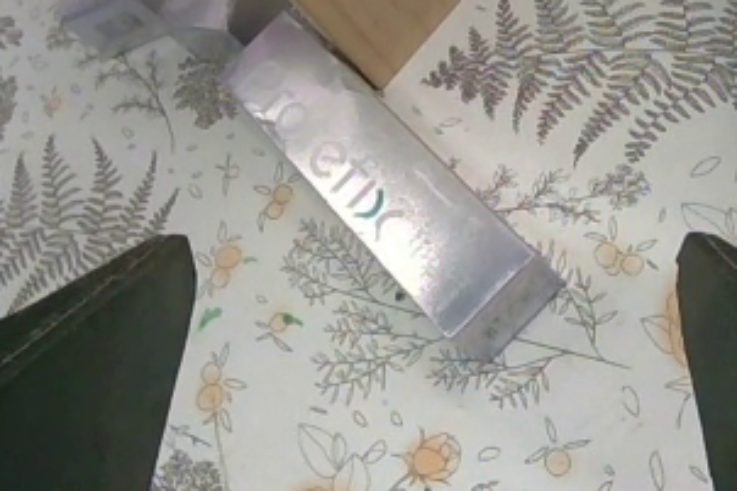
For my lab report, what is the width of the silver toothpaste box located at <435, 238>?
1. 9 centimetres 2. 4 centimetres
2
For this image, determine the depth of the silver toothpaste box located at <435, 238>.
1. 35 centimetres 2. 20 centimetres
1
